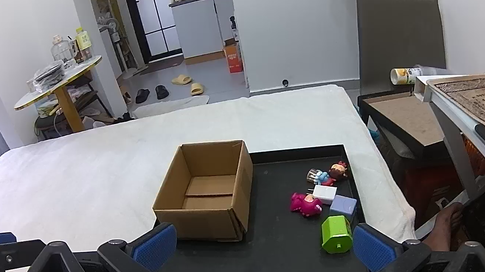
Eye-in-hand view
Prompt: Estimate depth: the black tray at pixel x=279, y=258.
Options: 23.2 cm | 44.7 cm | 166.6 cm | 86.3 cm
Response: 44.7 cm

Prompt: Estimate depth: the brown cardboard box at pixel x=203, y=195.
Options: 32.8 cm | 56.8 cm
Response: 56.8 cm

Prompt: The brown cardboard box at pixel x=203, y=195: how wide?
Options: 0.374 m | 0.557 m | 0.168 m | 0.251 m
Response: 0.168 m

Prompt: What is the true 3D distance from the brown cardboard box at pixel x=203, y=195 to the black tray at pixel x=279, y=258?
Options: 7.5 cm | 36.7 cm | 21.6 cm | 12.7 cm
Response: 21.6 cm

